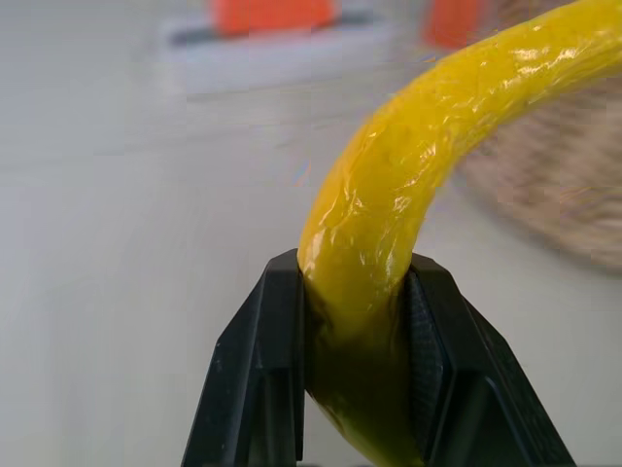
[request] How far does the camera sit from the surface at (421, 82)? Answer in millimeters.
[reply] 79
[request] how far away is the surface at (512, 93) from the camera in this shot
Answer in millimeters.
[reply] 75
[request] How far is the surface at (587, 227) from where the picture was taken? Answer in millimeters.
[reply] 187
[request] How far does the surface at (569, 149) lie from the point of view of this shot? Answer in millimeters.
[reply] 179
[request] How far away does the surface at (591, 36) sit from the point where this was shot? Answer in millimeters.
[reply] 76
[request] If I drew a straight line from the surface at (591, 36) to the surface at (483, 102), how long would it be? Answer in millimeters.
[reply] 27
[request] Please tell me the depth of the surface at (450, 145) as seen from the camera. Answer in millimeters.
[reply] 74
